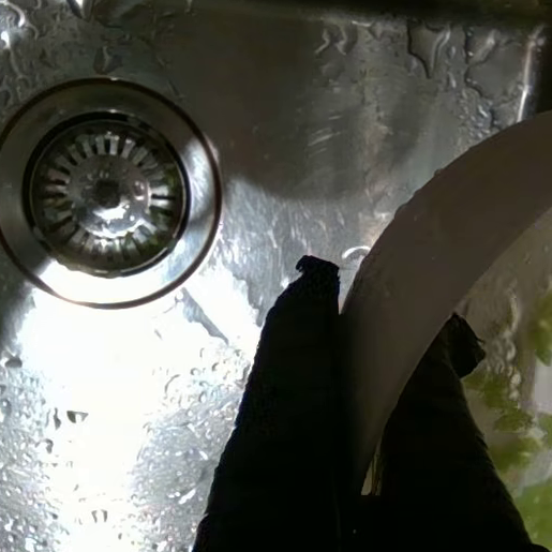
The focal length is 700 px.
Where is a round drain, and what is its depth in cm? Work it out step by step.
Location: (103, 192)
Edge pixels: (104, 80), (104, 306)
Size in pixels = 306 - 80 = 226 px
Physical size ~ 12.1 cm
Distance from the camera = focal length * physical size / size in pixels = 700 * 12.1 / 226 = 37.5 cm
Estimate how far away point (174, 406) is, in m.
0.42
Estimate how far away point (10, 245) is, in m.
0.38
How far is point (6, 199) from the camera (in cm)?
37.0
